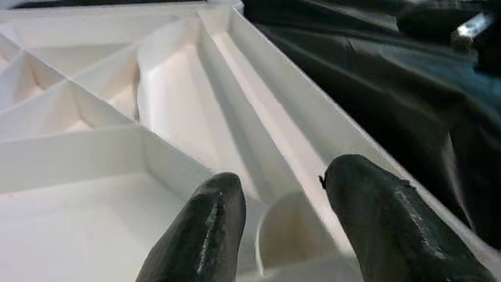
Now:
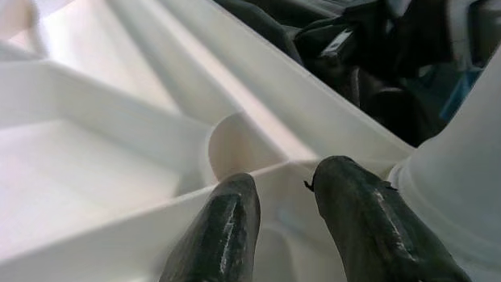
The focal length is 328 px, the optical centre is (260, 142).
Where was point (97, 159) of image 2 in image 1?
hidden
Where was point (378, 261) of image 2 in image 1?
on the gripper
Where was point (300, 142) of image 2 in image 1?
hidden
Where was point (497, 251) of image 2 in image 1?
out of view
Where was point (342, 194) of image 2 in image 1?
on the gripper
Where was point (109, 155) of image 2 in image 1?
hidden
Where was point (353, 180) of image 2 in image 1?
on the gripper
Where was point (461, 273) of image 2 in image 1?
on the gripper
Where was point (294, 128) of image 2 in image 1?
hidden
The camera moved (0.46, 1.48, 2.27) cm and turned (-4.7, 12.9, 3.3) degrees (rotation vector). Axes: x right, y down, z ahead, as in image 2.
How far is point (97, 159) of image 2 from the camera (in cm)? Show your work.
In image 1: hidden, so can't triangulate
Estimated depth ≈ 13.9 cm
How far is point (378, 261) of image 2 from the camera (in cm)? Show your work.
In image 1: it moves with the camera, so can't triangulate
Estimated depth ≈ 6.2 cm
